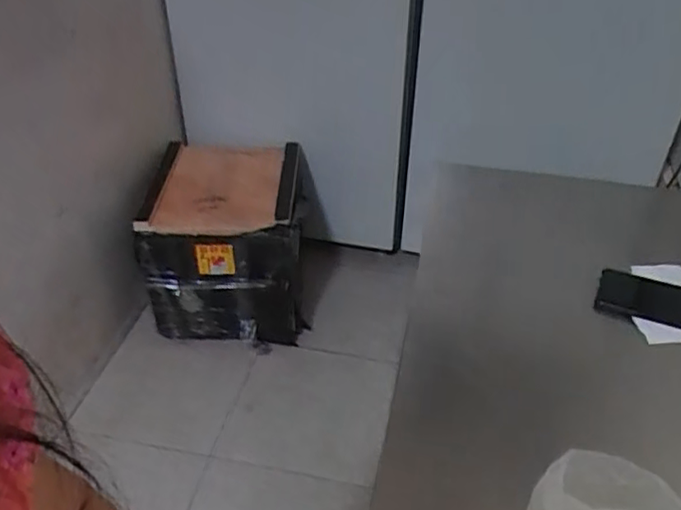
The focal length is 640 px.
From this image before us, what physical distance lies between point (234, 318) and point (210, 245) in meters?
0.24

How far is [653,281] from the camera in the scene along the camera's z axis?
2.587ft

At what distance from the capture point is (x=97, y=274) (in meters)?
1.72

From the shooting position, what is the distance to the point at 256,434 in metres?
1.65

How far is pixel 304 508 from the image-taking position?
147.8 cm

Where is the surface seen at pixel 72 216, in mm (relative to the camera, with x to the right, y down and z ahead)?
(-720, -103, 1717)

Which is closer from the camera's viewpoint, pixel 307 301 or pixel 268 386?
pixel 268 386

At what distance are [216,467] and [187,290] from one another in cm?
44.7

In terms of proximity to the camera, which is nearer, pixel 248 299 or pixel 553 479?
pixel 553 479

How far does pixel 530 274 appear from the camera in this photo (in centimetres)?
138.9

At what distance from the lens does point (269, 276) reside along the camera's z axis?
1630 mm

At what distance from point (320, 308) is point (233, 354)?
0.29 meters

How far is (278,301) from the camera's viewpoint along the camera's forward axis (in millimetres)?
1702

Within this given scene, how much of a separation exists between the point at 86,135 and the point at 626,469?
5.536 ft

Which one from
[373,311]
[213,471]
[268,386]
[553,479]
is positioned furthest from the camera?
[373,311]

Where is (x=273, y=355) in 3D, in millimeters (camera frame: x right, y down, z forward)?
(-183, 275, 1739)

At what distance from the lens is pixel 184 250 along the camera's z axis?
159.4cm

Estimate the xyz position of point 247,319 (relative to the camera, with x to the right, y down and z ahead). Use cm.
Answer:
(-24.9, 17.2, 170.2)

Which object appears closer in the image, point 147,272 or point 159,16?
point 147,272

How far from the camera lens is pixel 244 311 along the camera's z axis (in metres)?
1.70

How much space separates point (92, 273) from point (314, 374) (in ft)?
2.17

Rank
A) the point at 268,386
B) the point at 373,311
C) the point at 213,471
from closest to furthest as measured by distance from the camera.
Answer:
the point at 213,471 < the point at 268,386 < the point at 373,311

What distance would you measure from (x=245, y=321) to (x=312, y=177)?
51.6cm
